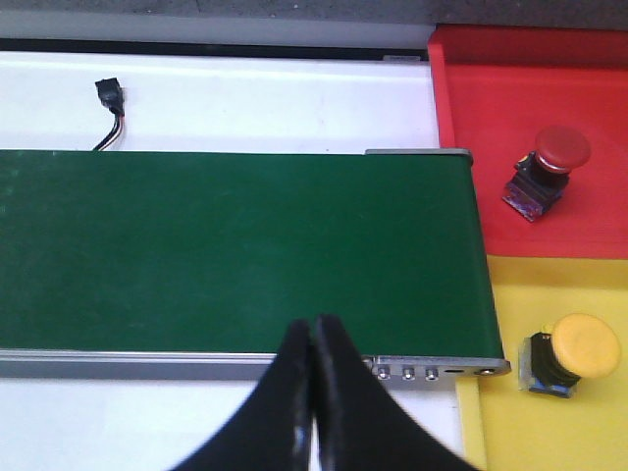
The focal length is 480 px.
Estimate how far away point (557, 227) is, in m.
0.403
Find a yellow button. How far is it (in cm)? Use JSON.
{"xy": [585, 345], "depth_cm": 27.7}
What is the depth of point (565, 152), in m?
0.346
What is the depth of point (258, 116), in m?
0.465
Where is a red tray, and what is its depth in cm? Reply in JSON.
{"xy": [506, 82], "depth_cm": 48.5}
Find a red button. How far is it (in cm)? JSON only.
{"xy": [563, 149], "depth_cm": 34.7}
